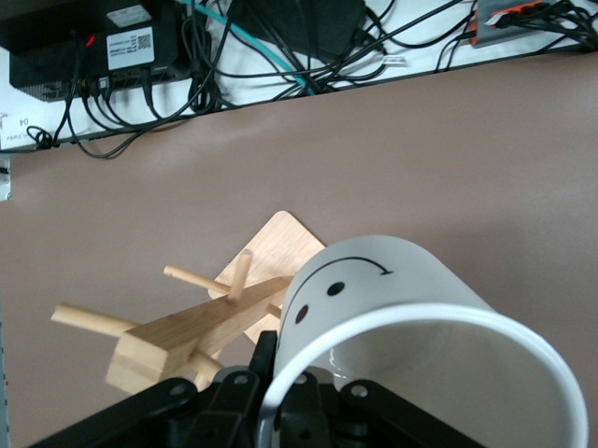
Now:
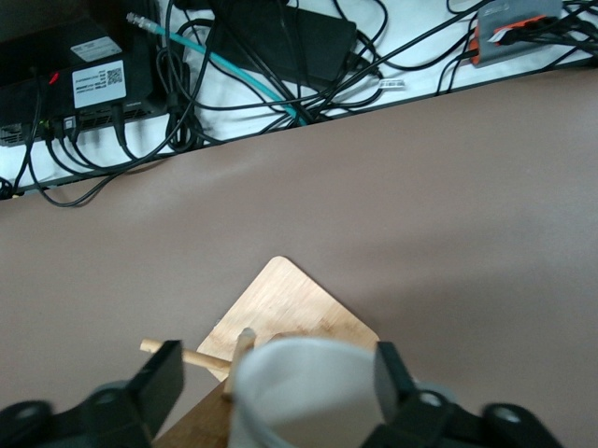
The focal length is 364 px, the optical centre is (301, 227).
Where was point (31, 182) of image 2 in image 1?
[69, 135]
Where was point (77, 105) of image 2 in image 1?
[110, 67]
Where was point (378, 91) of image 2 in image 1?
[382, 66]
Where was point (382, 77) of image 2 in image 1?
[386, 53]
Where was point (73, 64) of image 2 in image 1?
[108, 29]
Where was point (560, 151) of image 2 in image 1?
[542, 130]
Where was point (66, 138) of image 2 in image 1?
[100, 96]
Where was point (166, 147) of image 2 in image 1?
[188, 109]
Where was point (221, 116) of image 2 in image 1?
[238, 83]
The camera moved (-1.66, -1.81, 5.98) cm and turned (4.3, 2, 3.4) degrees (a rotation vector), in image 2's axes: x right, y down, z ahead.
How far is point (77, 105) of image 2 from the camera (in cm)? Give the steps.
Same point in image 1: (110, 67)
Lens distortion: small
With the camera's turn undone = (110, 67) rotated by (-4.3, -2, -3.4) degrees = (91, 108)
Shift in x = 91 − 77 = 14 px
Pixels from centre = 91 − 301 = -210 px
Depth = (focal length × move right − pixels from centre × move ahead) ÷ shift = (364 × (-1.66) − (-210) × 5.98) ÷ 14 = (-604.24 − (-1255.8)) ÷ 14 = 651.56 ÷ 14 = 46.5 cm
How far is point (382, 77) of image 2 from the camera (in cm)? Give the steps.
Same point in image 1: (386, 53)
Lens distortion: small
With the camera's turn undone = (386, 53) rotated by (-4.3, -2, -3.4) degrees = (361, 82)
Shift in x = 361 − 382 = -21 px
Pixels from centre = 361 − 301 = 60 px
Depth = (focal length × move right − pixels from centre × move ahead) ÷ shift = (364 × (-1.66) − 60 × 5.98) ÷ (-21) = (-604.24 − 358.8) ÷ (-21) = -963.04 ÷ (-21) = 45.9 cm
